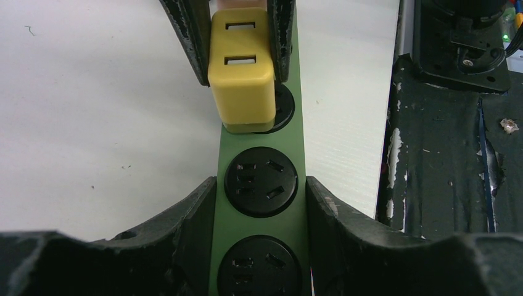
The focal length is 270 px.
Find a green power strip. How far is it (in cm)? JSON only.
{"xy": [284, 226], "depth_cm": 12.4}
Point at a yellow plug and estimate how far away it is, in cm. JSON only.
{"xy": [240, 58], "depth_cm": 10.3}
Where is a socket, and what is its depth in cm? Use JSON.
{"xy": [260, 174], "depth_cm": 13.3}
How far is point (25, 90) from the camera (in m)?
0.200
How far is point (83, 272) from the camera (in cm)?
4.0
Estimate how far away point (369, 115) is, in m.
0.198
